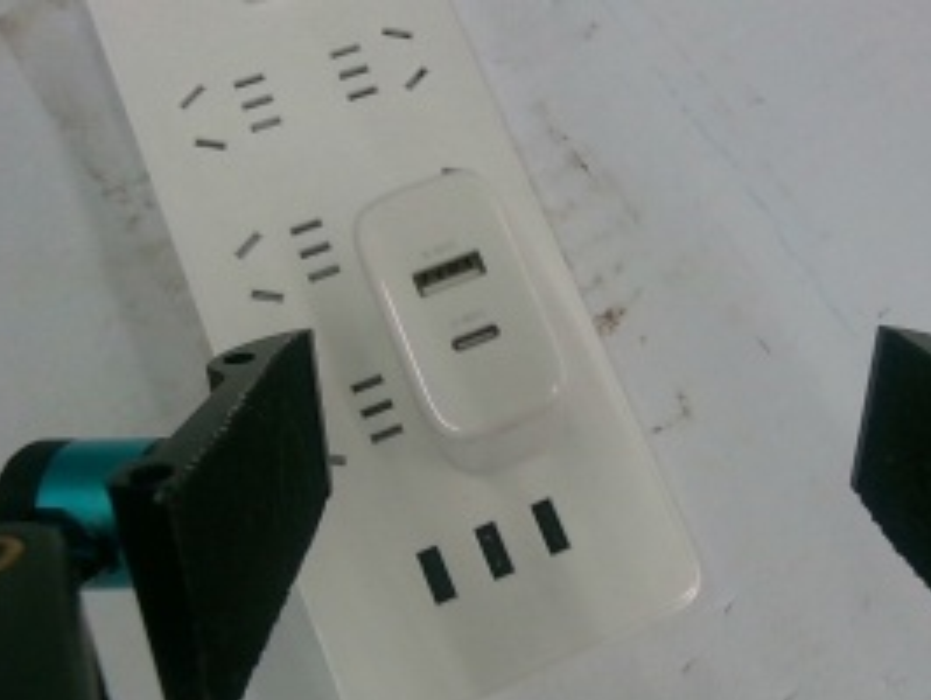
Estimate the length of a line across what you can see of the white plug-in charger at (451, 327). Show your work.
Physical size ≈ 2.5 cm
Opposite edges: (397, 349), (534, 295)
Size in the image = √((534 - 397)² + (349 - 295)²) = 147 px
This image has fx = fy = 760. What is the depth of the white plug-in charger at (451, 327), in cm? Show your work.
Distance from the camera = focal length · physical size / size in the image = 760 · 2.5 / 147 = 12.9 cm
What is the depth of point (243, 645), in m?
0.08
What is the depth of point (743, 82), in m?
0.24
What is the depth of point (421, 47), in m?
0.19
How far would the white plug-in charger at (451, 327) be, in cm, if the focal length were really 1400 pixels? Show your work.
Distance from the camera = focal length · physical size / size in the image = 1400 · 2.5 / 147 = 23.8 cm
